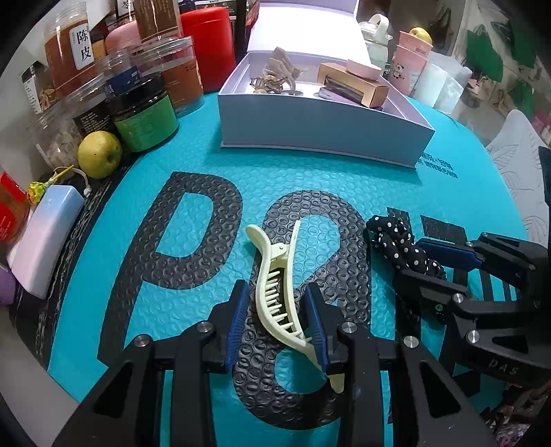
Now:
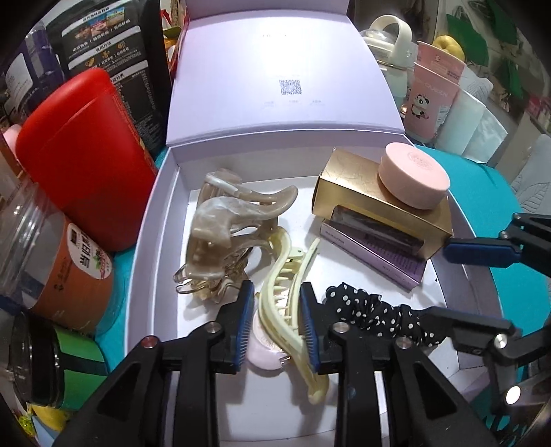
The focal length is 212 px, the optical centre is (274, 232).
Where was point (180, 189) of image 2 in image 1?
[247, 74]
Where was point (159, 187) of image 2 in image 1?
[244, 61]
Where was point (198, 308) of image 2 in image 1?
hidden
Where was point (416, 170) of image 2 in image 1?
[360, 61]
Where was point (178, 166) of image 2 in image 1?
[249, 63]
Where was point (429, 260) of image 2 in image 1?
hidden
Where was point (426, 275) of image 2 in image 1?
hidden
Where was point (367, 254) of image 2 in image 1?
[341, 100]
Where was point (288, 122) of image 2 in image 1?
[308, 53]
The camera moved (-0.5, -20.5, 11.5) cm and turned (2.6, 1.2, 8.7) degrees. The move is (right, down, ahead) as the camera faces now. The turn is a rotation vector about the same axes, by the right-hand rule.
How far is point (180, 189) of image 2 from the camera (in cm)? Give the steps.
Same point in image 1: (247, 74)
Lens distortion: too large to triangulate
Depth by eye ≈ 16.9 cm
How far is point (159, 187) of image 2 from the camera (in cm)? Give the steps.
Same point in image 1: (244, 61)
Lens distortion: too large to triangulate
Depth by eye ≈ 13.4 cm
